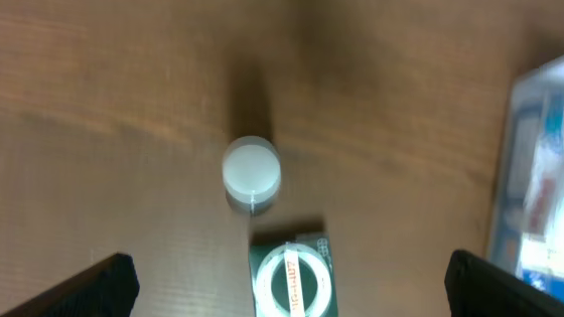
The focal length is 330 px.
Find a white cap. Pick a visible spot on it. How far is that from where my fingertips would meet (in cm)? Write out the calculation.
Where the fingertips would meet: at (279, 268), depth ≈ 9.5 cm
White cap: at (251, 158), depth ≈ 16.5 cm
Ahead = object depth - fingertip depth = 16.5 - 9.5 = 7.0 cm
Right of the fingertips ≈ -1.5 cm
Down from the fingertips ≈ -3.1 cm
Total distance = √(ahead² + right² + down²) = √(7.0² + (-1.5)² + (-3.1)²) = 7.8 cm
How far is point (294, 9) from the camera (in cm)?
29.1
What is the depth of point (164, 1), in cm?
28.1
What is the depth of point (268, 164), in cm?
16.5
